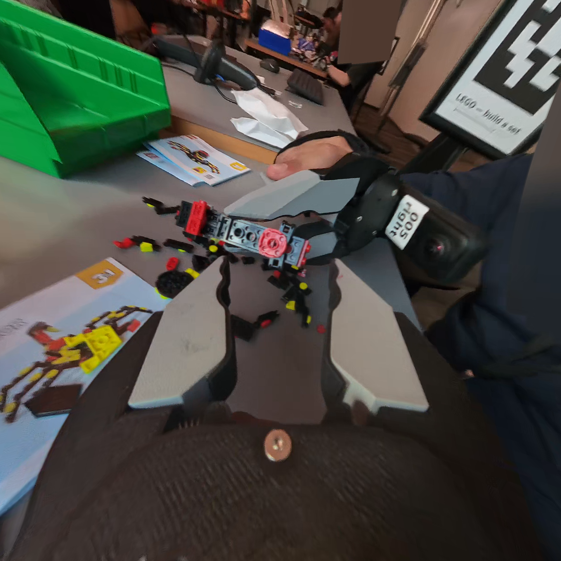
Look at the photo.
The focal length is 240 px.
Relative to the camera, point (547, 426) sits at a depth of 20.5 centimeters.
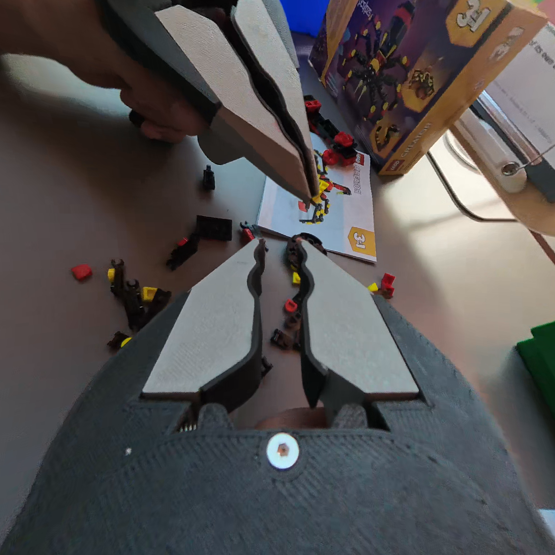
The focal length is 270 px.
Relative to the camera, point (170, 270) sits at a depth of 16.5 centimeters.
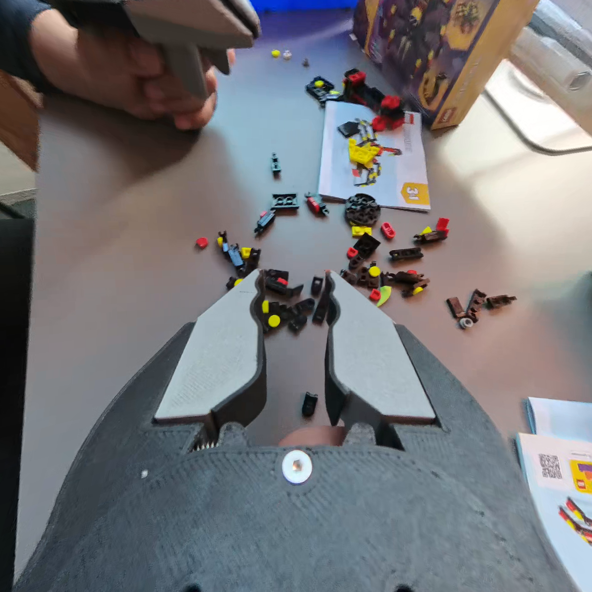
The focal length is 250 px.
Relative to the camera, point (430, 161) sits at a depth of 25.2 centimeters.
